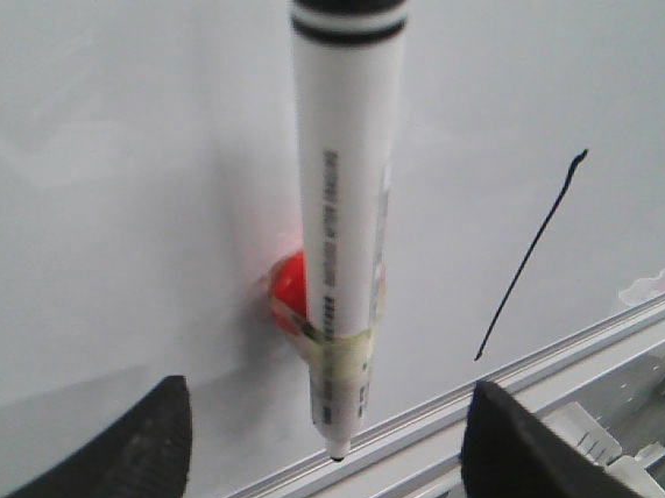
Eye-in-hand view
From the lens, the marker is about 73 millimetres away.
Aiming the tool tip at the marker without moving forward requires 2 millimetres to the right and 71 millimetres up.
